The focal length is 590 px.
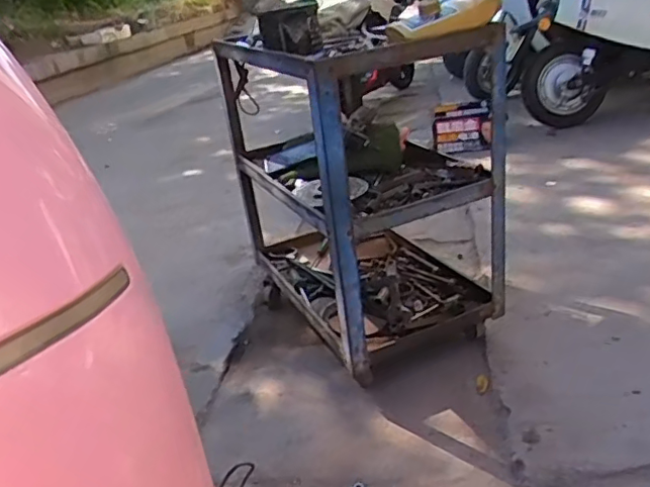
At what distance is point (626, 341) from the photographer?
4.125 ft

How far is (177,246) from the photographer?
196.9cm

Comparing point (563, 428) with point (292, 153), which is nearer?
point (563, 428)

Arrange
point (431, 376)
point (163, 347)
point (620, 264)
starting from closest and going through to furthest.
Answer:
point (163, 347)
point (431, 376)
point (620, 264)

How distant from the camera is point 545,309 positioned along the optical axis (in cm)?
141.5

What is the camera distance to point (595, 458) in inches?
38.83

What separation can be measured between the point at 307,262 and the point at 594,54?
1.785 m

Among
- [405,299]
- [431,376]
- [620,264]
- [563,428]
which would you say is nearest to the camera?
[563,428]

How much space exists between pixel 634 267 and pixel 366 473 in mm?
899

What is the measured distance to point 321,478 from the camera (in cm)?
107.9

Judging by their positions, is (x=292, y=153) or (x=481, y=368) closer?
(x=481, y=368)

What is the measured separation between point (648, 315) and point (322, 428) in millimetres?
771

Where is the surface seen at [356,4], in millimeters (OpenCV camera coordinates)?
(69, -528, 1300)

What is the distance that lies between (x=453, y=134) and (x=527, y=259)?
108.9 cm

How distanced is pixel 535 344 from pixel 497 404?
8.48 inches

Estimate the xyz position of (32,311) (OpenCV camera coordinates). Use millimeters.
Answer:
(-175, 41, 353)

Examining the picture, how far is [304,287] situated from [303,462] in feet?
1.590

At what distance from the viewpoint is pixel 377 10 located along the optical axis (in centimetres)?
131.8

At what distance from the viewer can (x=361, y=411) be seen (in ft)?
3.971

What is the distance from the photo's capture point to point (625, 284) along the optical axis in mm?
1457

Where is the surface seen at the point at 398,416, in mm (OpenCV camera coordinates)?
(147, 346, 1178)

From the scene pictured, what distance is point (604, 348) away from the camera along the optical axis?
4.125 feet

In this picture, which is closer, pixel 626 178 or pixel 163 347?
pixel 163 347
